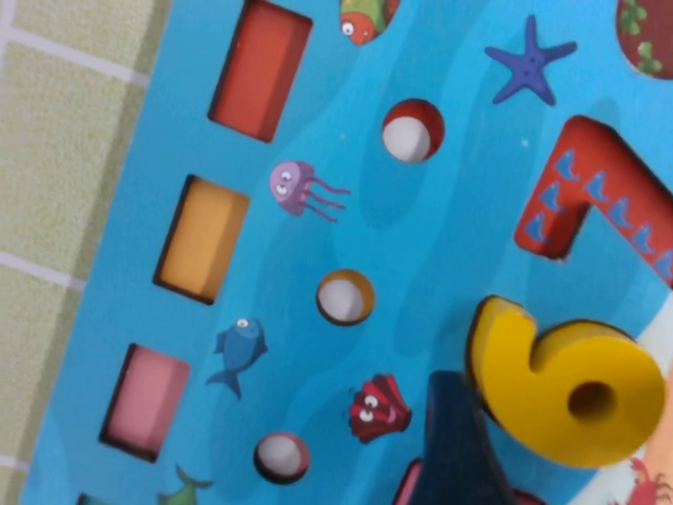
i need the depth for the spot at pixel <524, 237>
about 14.4 centimetres
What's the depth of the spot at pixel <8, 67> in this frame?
about 15.8 centimetres
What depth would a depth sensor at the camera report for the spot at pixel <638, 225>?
about 14.1 centimetres
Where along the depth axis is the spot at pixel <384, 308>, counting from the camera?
about 14.8 centimetres
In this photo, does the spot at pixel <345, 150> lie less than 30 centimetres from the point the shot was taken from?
yes
